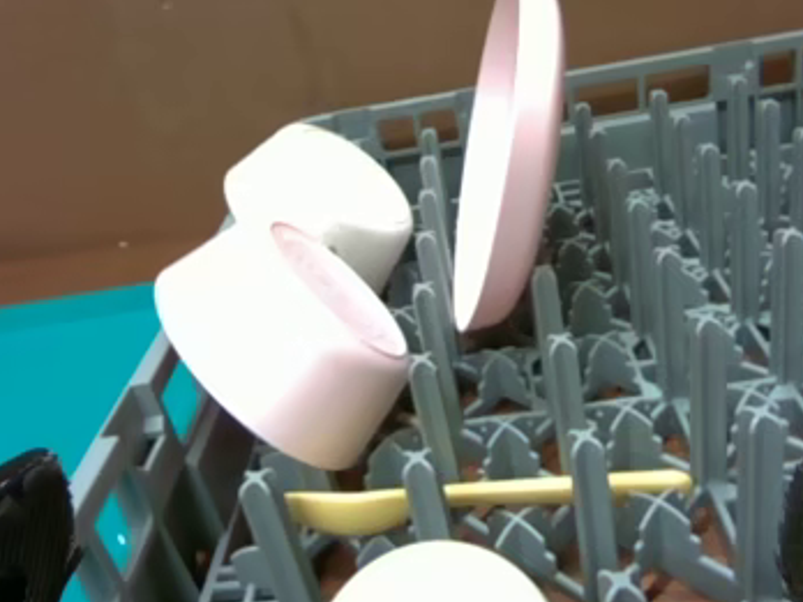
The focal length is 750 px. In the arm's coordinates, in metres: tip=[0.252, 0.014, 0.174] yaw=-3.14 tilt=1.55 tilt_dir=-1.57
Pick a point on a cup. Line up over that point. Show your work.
Cup: pixel (432, 598)
Spot straight below the gripper: below the picture
Gap right in the picture ≈ -0.012 m
Gap up in the picture ≈ 0.042 m
Picture right, in the arm's axes = (cos(yaw), sin(yaw)) = (cos(-3.14), sin(-3.14)) = (-1.000, -0.002)
Picture up, in the arm's axes = (-sin(yaw), cos(yaw)) = (0.002, -1.000)
Move = gap right × picture right + gap up × picture up = -0.012 × (-1.000, -0.002) + 0.042 × (0.002, -1.000) = (0.012, -0.042) m
Goal = tip + move = (0.252, 0.014) + (0.012, -0.042) = (0.264, -0.028) m
Distance to move = √(0.012² + (-0.042)²) = 0.044 m
Lined up to begin with (within 0.02 m)? 0.044 ≥ 0.02, so no
